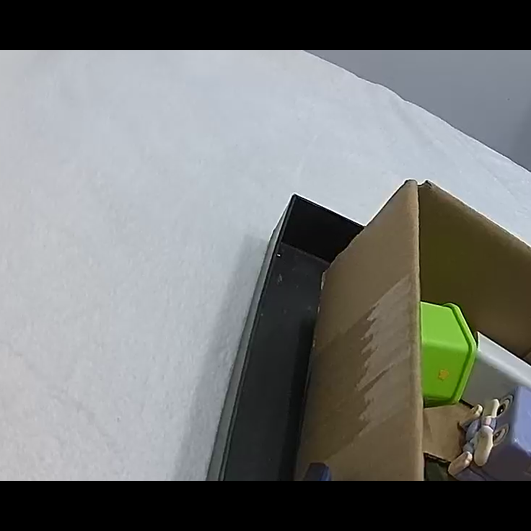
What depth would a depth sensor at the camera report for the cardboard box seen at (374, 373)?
~0.169 meters
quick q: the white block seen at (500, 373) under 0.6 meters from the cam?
yes
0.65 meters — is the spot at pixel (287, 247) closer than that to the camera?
yes
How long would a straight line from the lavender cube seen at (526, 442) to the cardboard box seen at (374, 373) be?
~0.102 meters
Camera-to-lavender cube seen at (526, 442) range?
~0.213 meters
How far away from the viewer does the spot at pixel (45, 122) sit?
~0.332 meters
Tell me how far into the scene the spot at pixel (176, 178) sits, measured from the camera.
~0.345 meters
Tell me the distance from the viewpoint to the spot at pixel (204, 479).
~0.207 meters
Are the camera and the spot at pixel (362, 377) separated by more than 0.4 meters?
no
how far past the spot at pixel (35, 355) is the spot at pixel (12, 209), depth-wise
~0.053 meters
